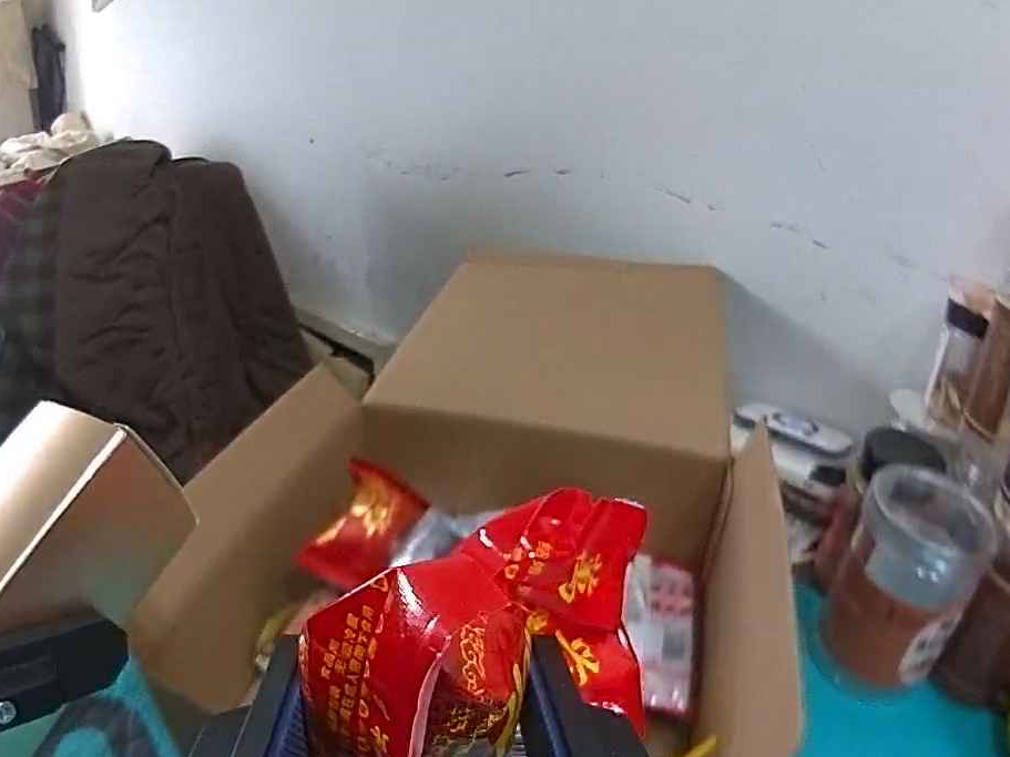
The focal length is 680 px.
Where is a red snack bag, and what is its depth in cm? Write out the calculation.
Location: (355, 548)
Endpoints: (332, 585), (393, 476)
Size in pixels = sqrt((393 - 332)^2 + (585 - 476)^2) = 125 px
True size ≈ 6.3 cm
Distance = focal length * true size / size in pixels = 680 * 6.3 / 125 = 34.3 cm
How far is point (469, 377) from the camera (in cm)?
43.4
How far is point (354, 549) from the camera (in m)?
0.33
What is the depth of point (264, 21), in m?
0.91
